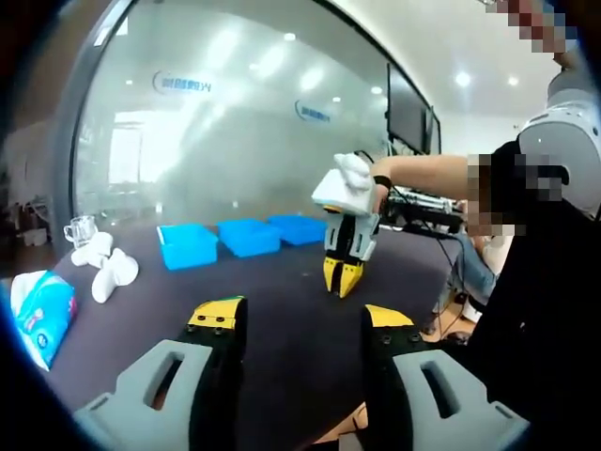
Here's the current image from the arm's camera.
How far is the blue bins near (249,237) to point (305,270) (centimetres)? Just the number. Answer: 14.0
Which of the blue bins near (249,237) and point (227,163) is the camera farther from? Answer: point (227,163)
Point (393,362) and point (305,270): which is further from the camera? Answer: point (305,270)
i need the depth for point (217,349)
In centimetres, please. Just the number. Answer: 6.2
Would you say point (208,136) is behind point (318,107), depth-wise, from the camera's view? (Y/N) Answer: N
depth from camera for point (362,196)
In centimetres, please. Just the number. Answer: 23.9
